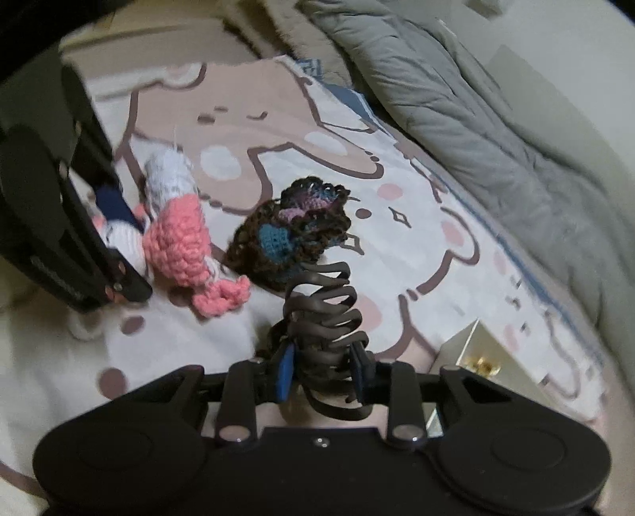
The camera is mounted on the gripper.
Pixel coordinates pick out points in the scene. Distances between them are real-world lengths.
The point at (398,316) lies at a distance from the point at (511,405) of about 210 mm.
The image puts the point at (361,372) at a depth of 103 mm.
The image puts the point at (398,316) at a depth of 267 mm.
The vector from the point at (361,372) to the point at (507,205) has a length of 635 mm.
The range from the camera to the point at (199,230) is 173 mm.
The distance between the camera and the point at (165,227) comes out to 165 mm.
